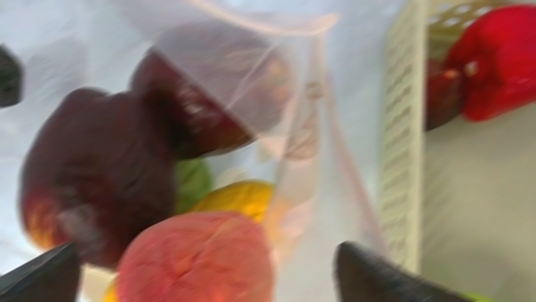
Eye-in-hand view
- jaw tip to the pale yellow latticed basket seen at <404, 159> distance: 8 in
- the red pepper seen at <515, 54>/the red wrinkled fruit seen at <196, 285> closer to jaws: The red wrinkled fruit
